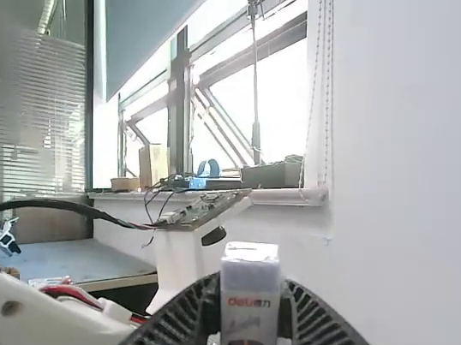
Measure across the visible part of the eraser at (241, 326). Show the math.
Physical span ≈ 1.7 cm
Edges: (221, 326), (278, 327)
Span in pixels = √((278 - 221)² + (327 - 326)²) = 57 px
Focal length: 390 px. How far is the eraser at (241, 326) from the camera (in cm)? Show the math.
Distance = focal length · physical span / span in pixels = 390 · 1.7 / 57 = 11.6 cm
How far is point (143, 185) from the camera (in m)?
1.65
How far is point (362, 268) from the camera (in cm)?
63.4
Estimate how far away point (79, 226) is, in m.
2.38
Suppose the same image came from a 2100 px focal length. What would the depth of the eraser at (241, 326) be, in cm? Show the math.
Distance = focal length · physical span / span in pixels = 2100 · 1.7 / 57 = 62.6 cm
